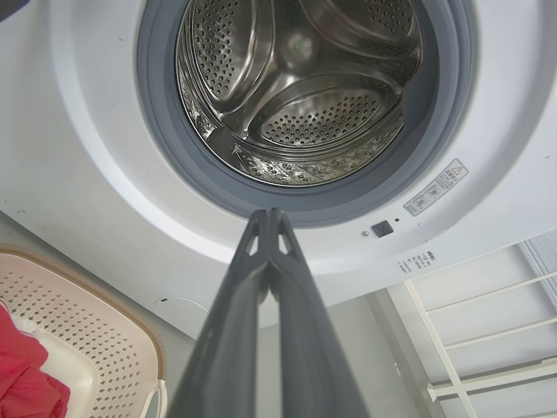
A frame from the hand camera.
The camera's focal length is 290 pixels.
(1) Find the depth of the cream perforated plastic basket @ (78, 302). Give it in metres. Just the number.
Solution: 0.381
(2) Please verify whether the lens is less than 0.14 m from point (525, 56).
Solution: no
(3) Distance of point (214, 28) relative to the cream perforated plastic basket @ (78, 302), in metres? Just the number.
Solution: 0.579
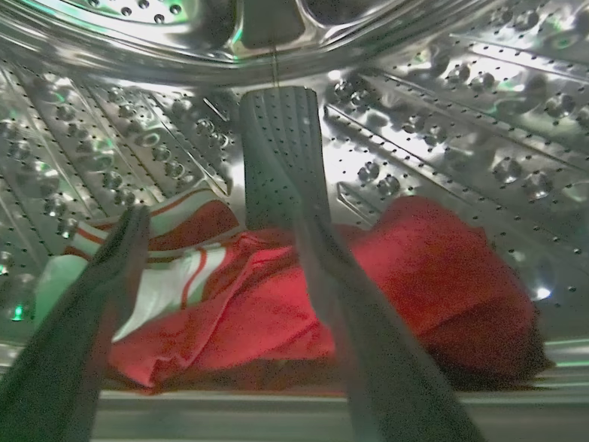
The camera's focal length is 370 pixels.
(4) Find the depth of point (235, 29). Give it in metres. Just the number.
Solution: 0.302
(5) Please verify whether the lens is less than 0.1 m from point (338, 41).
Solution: no
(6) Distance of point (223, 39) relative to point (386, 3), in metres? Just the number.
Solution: 0.135
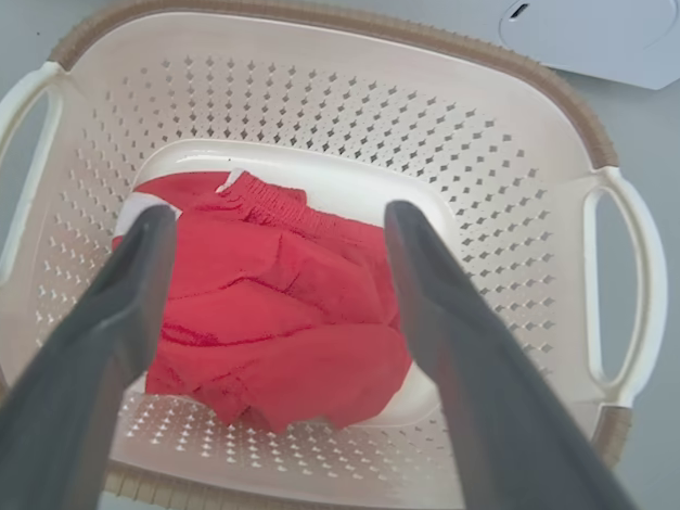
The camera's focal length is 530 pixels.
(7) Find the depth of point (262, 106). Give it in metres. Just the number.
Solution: 0.349
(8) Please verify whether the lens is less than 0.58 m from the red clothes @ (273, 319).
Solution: yes
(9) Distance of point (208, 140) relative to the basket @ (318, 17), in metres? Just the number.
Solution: 0.146
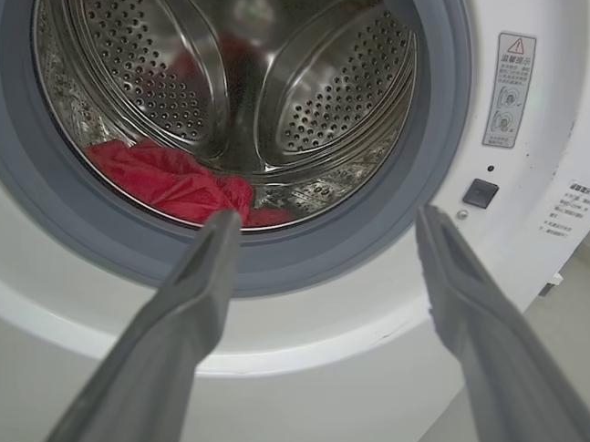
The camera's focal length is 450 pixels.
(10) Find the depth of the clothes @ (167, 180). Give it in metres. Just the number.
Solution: 0.500
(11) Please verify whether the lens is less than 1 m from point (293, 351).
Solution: yes
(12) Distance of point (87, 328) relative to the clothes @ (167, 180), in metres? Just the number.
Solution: 0.167
